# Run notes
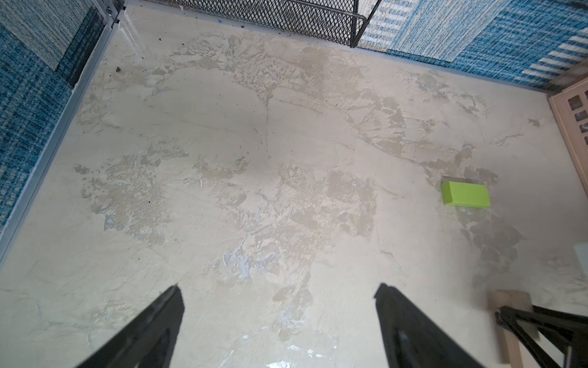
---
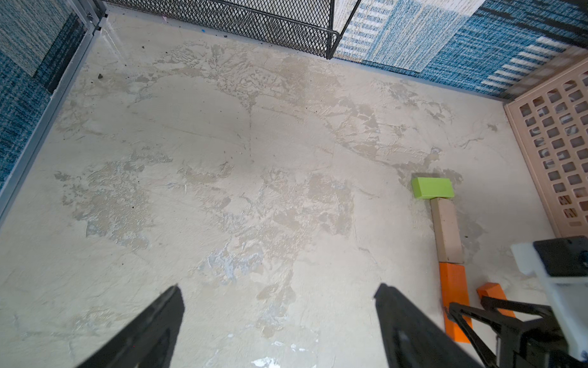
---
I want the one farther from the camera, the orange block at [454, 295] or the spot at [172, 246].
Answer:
orange block at [454, 295]
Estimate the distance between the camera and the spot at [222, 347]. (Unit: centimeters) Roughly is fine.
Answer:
24
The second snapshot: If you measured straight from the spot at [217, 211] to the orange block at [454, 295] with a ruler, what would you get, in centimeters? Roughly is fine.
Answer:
34
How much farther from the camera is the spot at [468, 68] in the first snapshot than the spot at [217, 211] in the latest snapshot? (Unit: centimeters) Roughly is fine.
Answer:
13
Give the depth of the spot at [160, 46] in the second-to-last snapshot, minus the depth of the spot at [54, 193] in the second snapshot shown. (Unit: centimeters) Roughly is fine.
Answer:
7
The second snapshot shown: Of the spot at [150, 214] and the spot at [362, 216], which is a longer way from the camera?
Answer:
spot at [362, 216]
